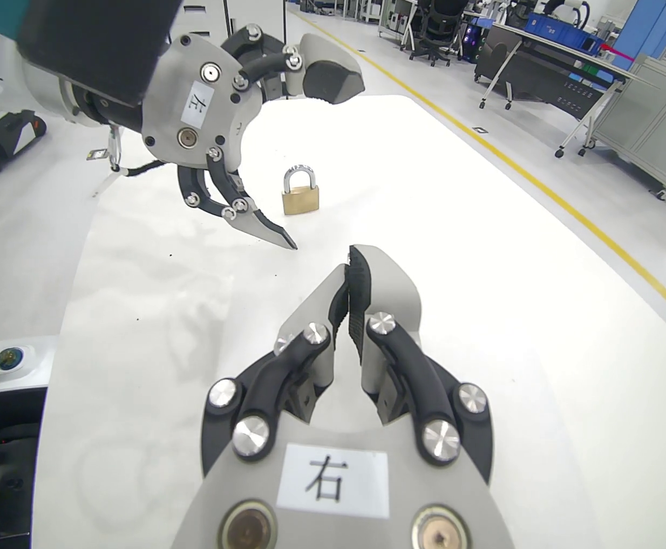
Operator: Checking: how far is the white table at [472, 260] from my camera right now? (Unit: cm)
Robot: 29.0 cm
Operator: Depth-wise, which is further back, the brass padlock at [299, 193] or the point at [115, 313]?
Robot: The brass padlock at [299, 193]
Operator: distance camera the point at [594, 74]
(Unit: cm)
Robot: 181.3 cm
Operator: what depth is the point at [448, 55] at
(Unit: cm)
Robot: 413.2 cm
